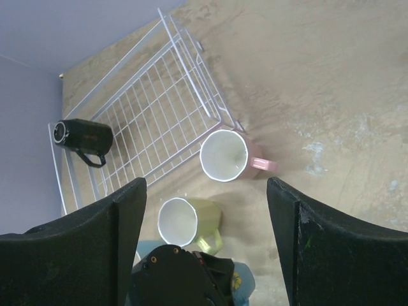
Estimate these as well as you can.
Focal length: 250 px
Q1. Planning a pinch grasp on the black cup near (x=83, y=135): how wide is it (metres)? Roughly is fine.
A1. 0.08 metres

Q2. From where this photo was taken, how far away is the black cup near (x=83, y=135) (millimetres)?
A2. 559 millimetres

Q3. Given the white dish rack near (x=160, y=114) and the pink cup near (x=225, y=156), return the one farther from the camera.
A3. the white dish rack

